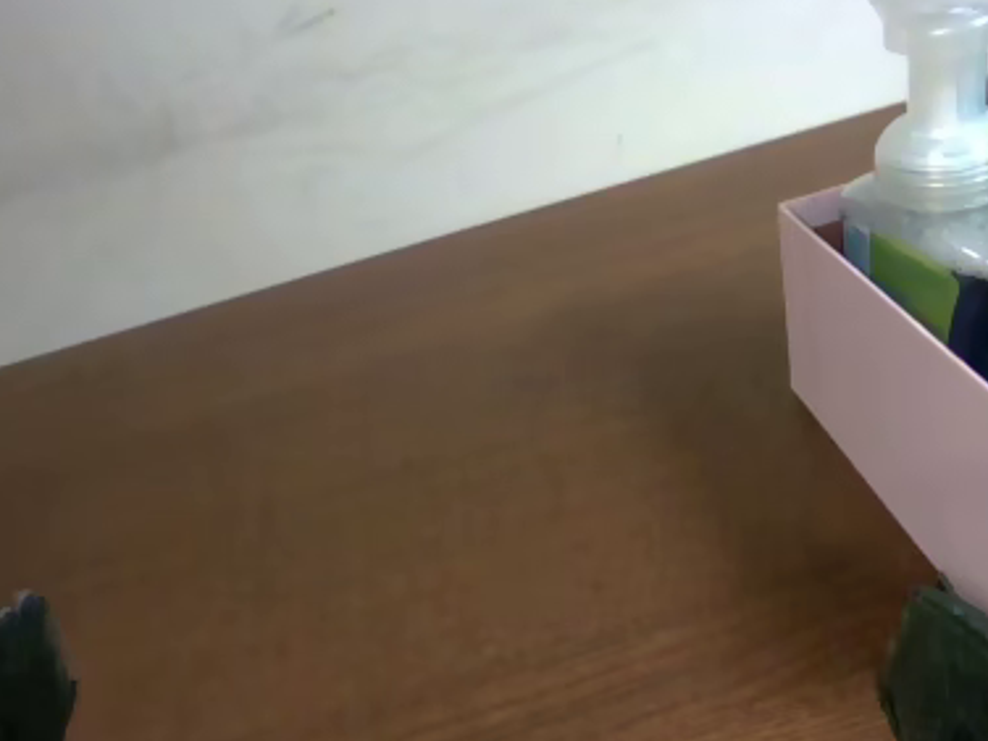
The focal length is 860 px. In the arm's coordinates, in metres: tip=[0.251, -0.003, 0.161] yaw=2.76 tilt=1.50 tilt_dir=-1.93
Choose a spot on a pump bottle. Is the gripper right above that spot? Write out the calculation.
Pump bottle: at (955, 216)
Where the gripper would land: below the picture
Offset right in the picture ≈ 0.138 m
Offset up in the picture ≈ 0.187 m
Picture right, in the arm's axes = (cos(yaw), sin(yaw)) = (cos(2.76), sin(2.76)) = (-0.928, 0.372)
Picture up, in the arm's axes = (-sin(yaw), cos(yaw)) = (-0.372, -0.928)
Move = offset right × picture right + offset up × picture up = 0.138 × (-0.928, 0.372) + 0.187 × (-0.372, -0.928) = (-0.198, -0.122) m
New position = tip + move = (0.251, -0.003) + (-0.198, -0.122) = (0.053, -0.125) m
Distance to move = √((-0.198)² + (-0.122)²) = 0.233 m
Lined up (within 0.02 m)? 0.233 ≥ 0.02, so no
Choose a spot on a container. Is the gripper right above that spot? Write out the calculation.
Container: at (955, 453)
Where the gripper would land: below the picture
Offset right in the picture ≈ 0.116 m
Offset up in the picture ≈ 0.134 m
Picture right, in the arm's axes = (cos(yaw), sin(yaw)) = (cos(2.76), sin(2.76)) = (-0.928, 0.372)
Picture up, in the arm's axes = (-sin(yaw), cos(yaw)) = (-0.372, -0.928)
Move = offset right × picture right + offset up × picture up = 0.116 × (-0.928, 0.372) + 0.134 × (-0.372, -0.928) = (-0.157, -0.081) m
New position = tip + move = (0.251, -0.003) + (-0.157, -0.081) = (0.094, -0.084) m
Distance to move = √((-0.157)² + (-0.081)²) = 0.177 m
Lined up (within 0.02 m)? 0.177 ≥ 0.02, so no
